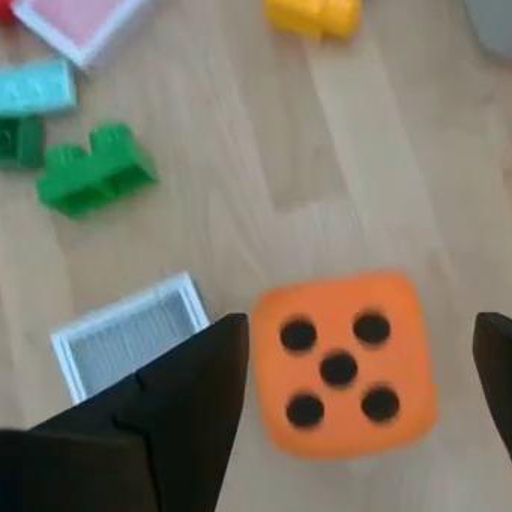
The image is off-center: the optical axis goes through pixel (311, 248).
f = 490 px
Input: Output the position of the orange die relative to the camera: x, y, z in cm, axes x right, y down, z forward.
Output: 1.1, 4.1, 21.2
